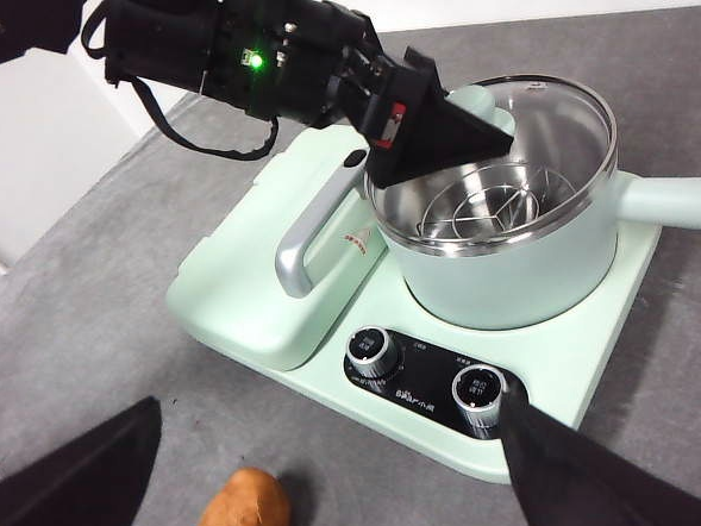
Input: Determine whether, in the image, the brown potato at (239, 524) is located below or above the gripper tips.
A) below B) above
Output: A
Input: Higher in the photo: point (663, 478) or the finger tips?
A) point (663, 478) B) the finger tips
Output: B
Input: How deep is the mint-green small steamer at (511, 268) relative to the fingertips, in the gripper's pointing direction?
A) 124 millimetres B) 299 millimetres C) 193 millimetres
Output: C
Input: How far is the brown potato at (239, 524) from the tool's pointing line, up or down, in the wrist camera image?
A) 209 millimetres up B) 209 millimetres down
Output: B
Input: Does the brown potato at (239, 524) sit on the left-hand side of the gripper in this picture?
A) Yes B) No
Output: A
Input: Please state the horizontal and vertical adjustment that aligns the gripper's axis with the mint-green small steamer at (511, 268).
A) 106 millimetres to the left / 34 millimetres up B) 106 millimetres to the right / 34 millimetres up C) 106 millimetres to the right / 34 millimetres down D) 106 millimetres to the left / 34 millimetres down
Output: C
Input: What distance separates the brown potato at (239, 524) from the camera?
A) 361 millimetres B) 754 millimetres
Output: A
